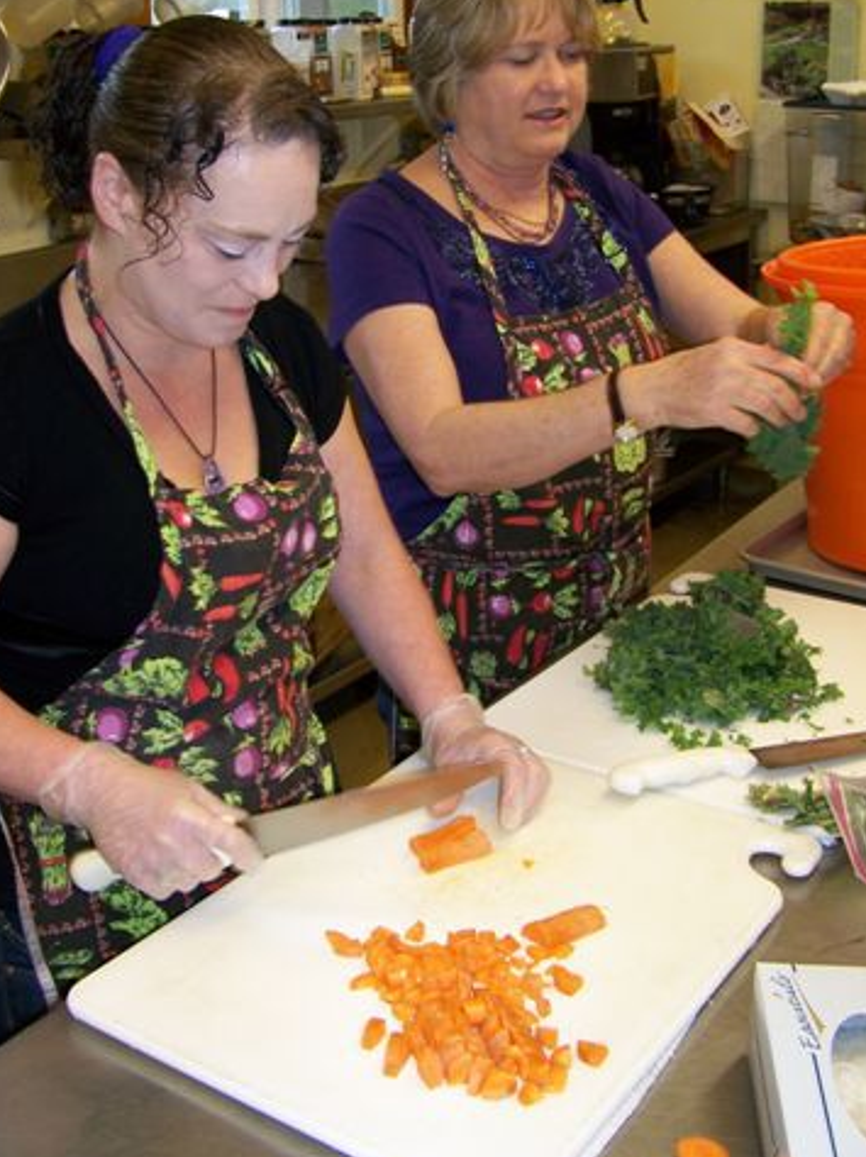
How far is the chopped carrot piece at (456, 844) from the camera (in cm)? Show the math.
Opposite edges: (416, 862), (485, 830)
Actual span: about 6.2 cm
Span in pixels = sqrt((485 - 416)^2 + (862 - 830)^2) = 76 px
Focal length: about 1480 px
Distance = focal length * actual span / span in pixels = 1480 * 6.2 / 76 = 120.7 cm
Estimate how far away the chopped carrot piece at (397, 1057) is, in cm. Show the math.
Opposite edges: (402, 1033), (391, 1077)
Actual span: about 3.0 cm
Span in pixels = sqrt((402 - 391)^2 + (1077 - 1033)^2) = 45 px
Distance = focal length * actual span / span in pixels = 1480 * 3.0 / 45 = 98.7 cm
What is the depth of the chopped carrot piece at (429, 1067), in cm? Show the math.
Opposite edges: (426, 1045), (432, 1088)
Actual span: about 2.8 cm
Span in pixels = sqrt((432 - 426)^2 + (1088 - 1045)^2) = 43 px
Distance = focal length * actual span / span in pixels = 1480 * 2.8 / 43 = 96.4 cm
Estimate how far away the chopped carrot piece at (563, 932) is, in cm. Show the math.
Opposite edges: (526, 941), (604, 913)
Actual span: about 6.1 cm
Span in pixels = sqrt((604 - 526)^2 + (941 - 913)^2) = 83 px
Distance = focal length * actual span / span in pixels = 1480 * 6.1 / 83 = 108.8 cm
